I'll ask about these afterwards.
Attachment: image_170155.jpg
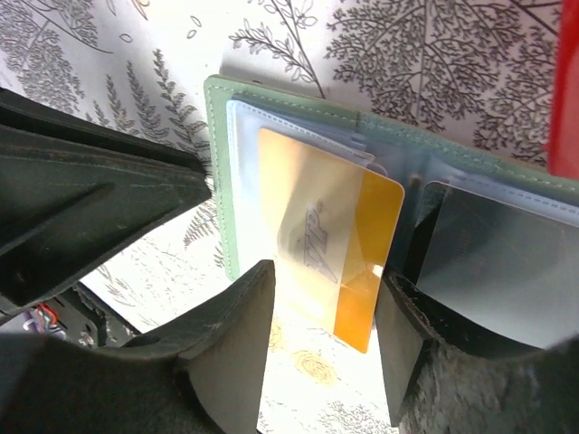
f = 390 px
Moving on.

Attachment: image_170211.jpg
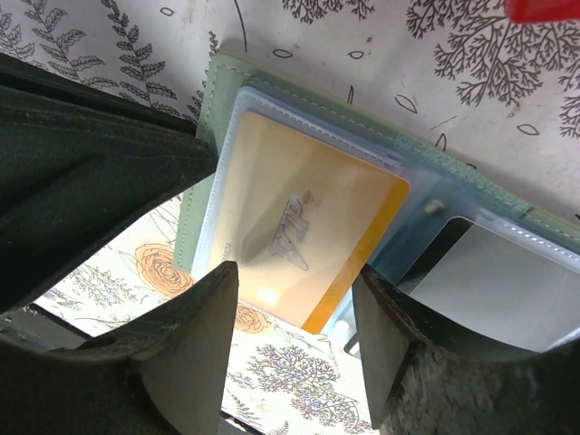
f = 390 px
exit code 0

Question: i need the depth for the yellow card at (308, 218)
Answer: I'd estimate 0.133 m.

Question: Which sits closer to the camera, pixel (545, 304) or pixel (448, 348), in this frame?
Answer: Pixel (448, 348) is closer to the camera.

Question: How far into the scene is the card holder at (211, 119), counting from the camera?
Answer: About 0.127 m from the camera.

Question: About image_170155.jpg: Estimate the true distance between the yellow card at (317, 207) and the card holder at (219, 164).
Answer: Roughly 0.051 m.

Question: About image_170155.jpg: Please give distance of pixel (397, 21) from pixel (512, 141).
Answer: The distance is about 0.046 m.

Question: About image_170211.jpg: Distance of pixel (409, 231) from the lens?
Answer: Roughly 0.126 m from the viewpoint.

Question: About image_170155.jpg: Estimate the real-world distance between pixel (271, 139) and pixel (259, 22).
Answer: Straight line: 0.038 m.

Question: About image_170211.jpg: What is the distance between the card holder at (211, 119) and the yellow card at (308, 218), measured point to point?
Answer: roughly 0.045 m

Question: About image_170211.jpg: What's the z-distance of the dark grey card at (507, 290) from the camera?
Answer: 0.125 m, roughly.

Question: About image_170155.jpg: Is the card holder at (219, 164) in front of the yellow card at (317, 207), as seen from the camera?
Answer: No

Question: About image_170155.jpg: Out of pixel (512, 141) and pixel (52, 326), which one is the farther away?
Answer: Pixel (52, 326) is farther.

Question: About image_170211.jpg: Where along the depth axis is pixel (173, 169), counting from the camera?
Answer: Approximately 0.122 m.

